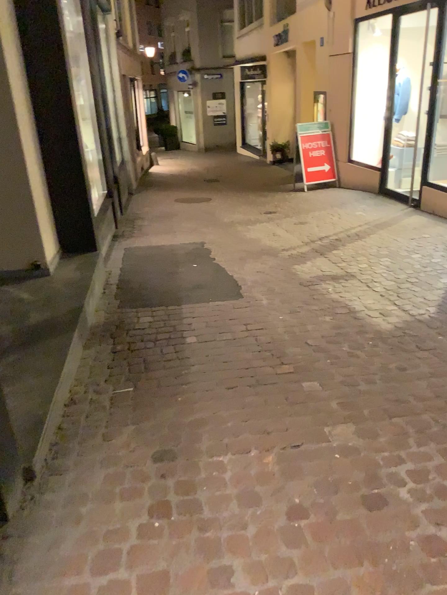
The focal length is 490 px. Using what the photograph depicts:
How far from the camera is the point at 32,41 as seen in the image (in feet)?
12.6

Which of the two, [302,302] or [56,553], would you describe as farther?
[302,302]

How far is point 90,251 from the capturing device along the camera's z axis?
4.53m

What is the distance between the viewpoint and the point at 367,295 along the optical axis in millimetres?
3805

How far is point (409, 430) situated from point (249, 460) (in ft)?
2.40

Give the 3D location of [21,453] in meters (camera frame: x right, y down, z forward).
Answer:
(-0.83, 0.67, 2.05)

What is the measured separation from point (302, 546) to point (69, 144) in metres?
3.76

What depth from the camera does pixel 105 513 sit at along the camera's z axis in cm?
175

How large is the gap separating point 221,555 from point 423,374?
1.57 m

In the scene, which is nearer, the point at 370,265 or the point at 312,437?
the point at 312,437

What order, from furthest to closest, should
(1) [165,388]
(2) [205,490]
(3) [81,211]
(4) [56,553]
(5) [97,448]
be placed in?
(3) [81,211] → (1) [165,388] → (5) [97,448] → (2) [205,490] → (4) [56,553]

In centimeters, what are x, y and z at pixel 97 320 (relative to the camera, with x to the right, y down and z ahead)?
(-89, 21, 352)

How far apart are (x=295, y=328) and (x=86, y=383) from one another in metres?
1.40

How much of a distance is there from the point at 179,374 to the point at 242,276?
181 centimetres

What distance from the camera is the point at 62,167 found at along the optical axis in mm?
4258

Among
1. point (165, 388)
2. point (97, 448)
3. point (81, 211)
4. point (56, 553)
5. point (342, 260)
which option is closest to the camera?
point (56, 553)

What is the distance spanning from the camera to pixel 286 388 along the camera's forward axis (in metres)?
2.56

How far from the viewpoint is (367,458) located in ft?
6.57

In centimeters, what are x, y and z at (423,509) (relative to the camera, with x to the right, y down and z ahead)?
(71, 77, 174)

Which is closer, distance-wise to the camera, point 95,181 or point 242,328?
point 242,328

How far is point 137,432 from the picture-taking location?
2.23 metres

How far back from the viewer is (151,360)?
2.94m

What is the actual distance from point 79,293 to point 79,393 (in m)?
1.19
